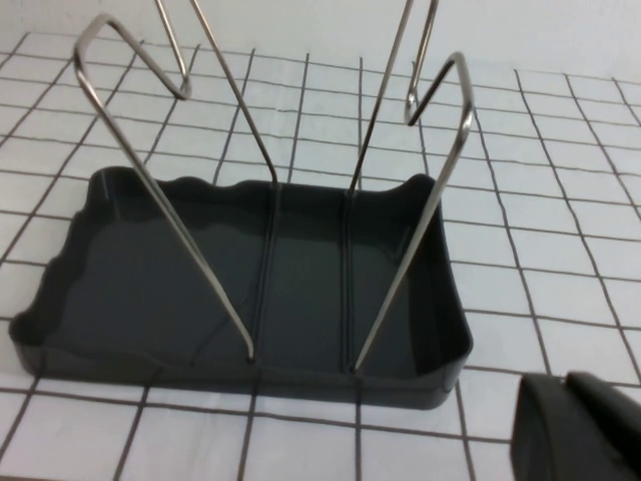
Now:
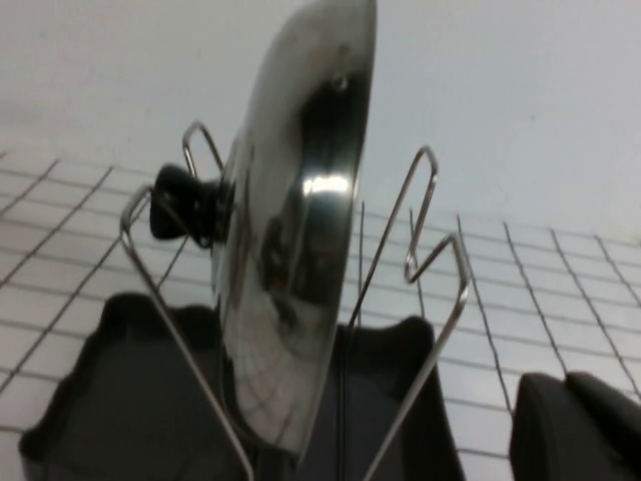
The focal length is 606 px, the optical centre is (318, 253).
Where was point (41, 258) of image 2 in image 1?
[20, 139]
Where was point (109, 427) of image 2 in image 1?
[107, 308]
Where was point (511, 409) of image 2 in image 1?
[520, 267]
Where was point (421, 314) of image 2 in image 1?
[425, 172]
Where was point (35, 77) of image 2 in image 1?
out of view
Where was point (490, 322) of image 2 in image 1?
[498, 178]
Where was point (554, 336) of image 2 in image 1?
[566, 189]
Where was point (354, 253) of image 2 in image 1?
[352, 114]
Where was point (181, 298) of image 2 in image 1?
[171, 172]
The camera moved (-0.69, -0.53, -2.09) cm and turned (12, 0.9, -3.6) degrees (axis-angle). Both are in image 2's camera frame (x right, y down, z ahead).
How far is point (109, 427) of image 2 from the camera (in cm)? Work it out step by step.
Same point in image 1: (107, 308)
Lens distortion: small
With the camera's turn undone = (107, 308) rotated by (-12, -0.9, 3.6) degrees = (80, 426)
Parallax in x = 80 - 109 = -29 px
Pixels from centre = 80 - 318 = -238 px
Depth = (focal length × move right - pixels from centre × move ahead) / parallax = (606 × (-0.69) - (-238) × (-2.09)) / (-29) = (-418.14 - 497.42) / (-29) = -915.56 / (-29) = 31.6 cm
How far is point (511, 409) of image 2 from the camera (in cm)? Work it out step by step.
Same point in image 1: (520, 267)
Lens distortion: small
With the camera's turn undone = (520, 267) rotated by (-12, -0.9, 3.6) degrees = (510, 409)
Parallax in x = 510 - 511 = -1 px, too small to triangulate
Depth by eye ≈ 38.5 cm
